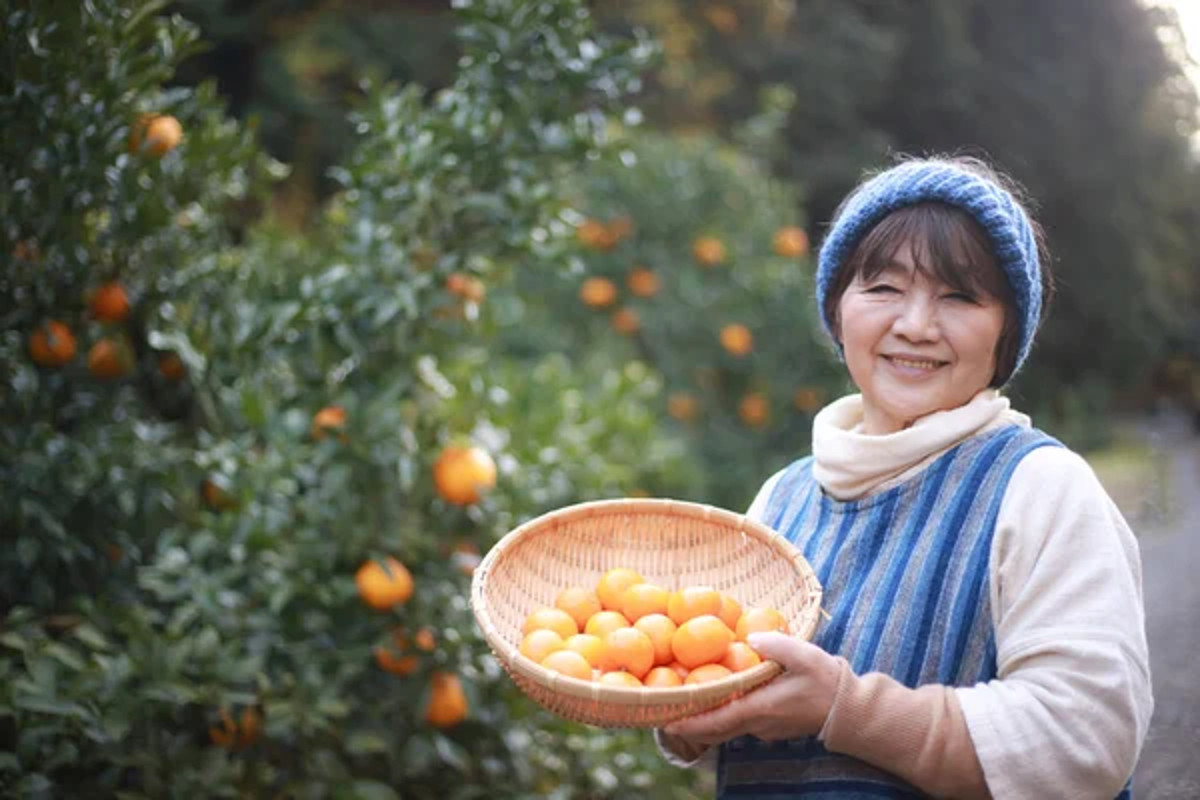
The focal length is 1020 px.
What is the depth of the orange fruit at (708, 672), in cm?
120.8
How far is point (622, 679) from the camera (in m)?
1.200
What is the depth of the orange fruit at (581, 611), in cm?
142.0
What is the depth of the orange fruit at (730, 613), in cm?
133.2
